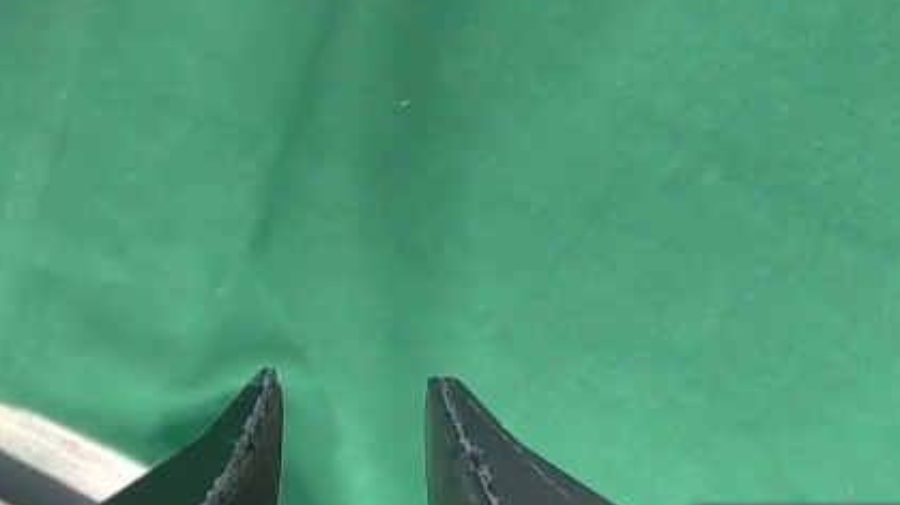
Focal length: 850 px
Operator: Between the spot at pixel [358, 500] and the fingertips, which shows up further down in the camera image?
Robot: the spot at pixel [358, 500]
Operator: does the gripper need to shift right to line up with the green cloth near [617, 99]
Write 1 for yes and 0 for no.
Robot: 1
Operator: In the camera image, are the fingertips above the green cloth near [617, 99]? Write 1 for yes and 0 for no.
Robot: 0
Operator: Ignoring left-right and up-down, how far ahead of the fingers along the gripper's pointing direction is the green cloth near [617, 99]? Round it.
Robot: 7 cm
